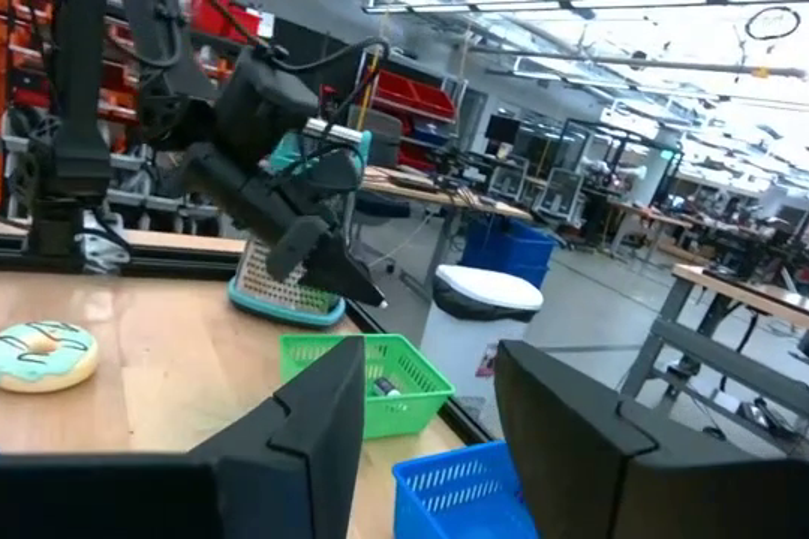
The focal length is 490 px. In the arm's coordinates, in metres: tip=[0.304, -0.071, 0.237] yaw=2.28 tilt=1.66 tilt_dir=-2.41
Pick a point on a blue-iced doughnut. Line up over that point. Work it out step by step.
Blue-iced doughnut: at (41, 357)
Going straight down, the gripper lands: below the picture
Error right in the picture ≈ -0.253 m
Error up in the picture ≈ 0.258 m
Picture right, in the arm's axes = (cos(yaw), sin(yaw)) = (cos(2.28), sin(2.28)) = (-0.651, 0.759)
Picture up, in the arm's axes = (-sin(yaw), cos(yaw)) = (-0.759, -0.651)
Move = error right × picture right + error up × picture up = -0.253 × (-0.651, 0.759) + 0.258 × (-0.759, -0.651) = (-0.031, -0.360) m
Goal = tip + move = (0.304, -0.071) + (-0.031, -0.360) = (0.273, -0.431) m
Length of the move = √((-0.031)² + (-0.360)²) = 0.361 m
Lined up before moving (within 0.02 m)? 0.361 ≥ 0.02, so no
